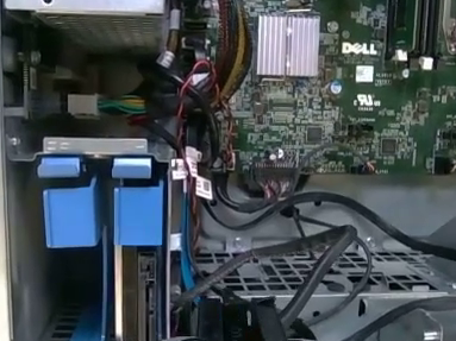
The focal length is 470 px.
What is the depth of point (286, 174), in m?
0.344
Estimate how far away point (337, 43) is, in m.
0.337
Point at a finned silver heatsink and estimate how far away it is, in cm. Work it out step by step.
Location: (288, 37)
Endpoints: (288, 14), (288, 76)
Apparent size = 76 − 14 = 62 px
Real size ≈ 4.2 cm
Distance from the camera = focal length × real size ÷ apparent size = 470 × 4.2 ÷ 62 = 31.8 cm
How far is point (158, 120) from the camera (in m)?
0.283
